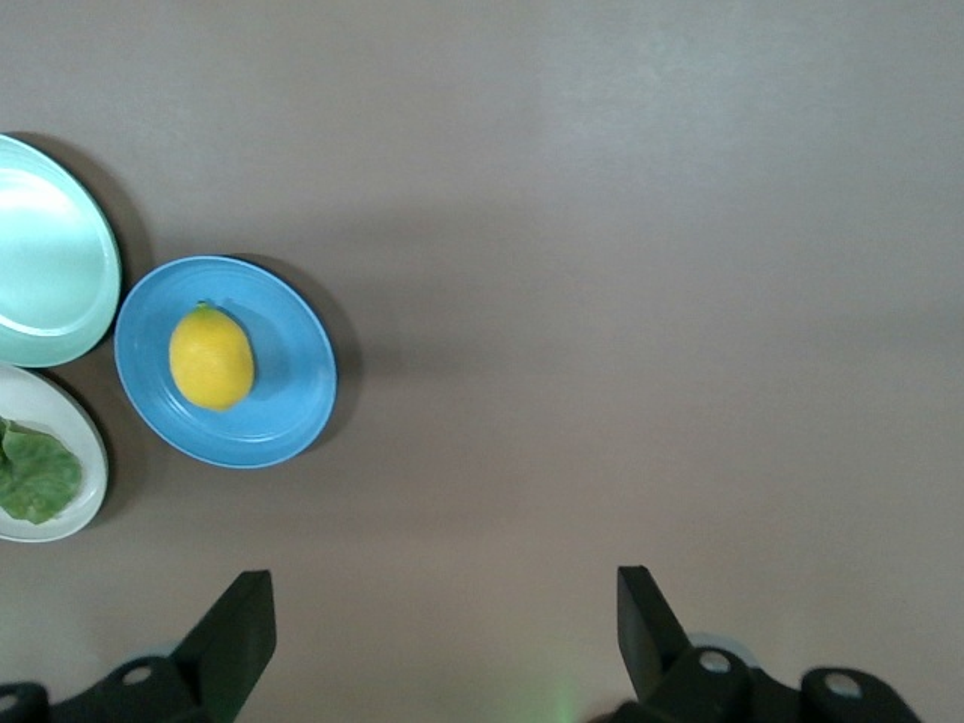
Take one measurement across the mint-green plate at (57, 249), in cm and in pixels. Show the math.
Actual size ~ 17.1 cm
Edges: (60, 167), (60, 363)
Size in the image = 363 - 167 = 196 px
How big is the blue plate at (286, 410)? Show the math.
Actual size ~ 19.8 cm
Edges: (142, 279), (307, 444)
Size in the image = sqrt((307 - 142)**2 + (444 - 279)**2) = 233 px
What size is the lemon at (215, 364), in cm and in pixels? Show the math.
Actual size ~ 8.0 cm
Edges: (176, 325), (246, 395)
Size in the image = sqrt((246 - 176)**2 + (395 - 325)**2) = 99 px
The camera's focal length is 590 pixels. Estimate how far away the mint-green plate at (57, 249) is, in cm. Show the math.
Depth = focal length * actual size / size in the image = 590 * 17.1 / 196 = 51.5 cm
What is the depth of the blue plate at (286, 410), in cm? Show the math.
Depth = focal length * actual size / size in the image = 590 * 19.8 / 233 = 50.1 cm
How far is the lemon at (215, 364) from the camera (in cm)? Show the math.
Depth = focal length * actual size / size in the image = 590 * 8.0 / 99 = 47.7 cm
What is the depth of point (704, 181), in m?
0.456
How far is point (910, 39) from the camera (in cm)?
41.4
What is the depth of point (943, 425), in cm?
50.8
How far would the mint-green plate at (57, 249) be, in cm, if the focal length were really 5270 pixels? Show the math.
Depth = focal length * actual size / size in the image = 5270 * 17.1 / 196 = 459.8 cm
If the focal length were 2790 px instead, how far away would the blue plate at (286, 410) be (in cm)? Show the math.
Depth = focal length * actual size / size in the image = 2790 * 19.8 / 233 = 237.1 cm
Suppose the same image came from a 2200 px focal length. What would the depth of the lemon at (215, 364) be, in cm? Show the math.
Depth = focal length * actual size / size in the image = 2200 * 8.0 / 99 = 177.8 cm
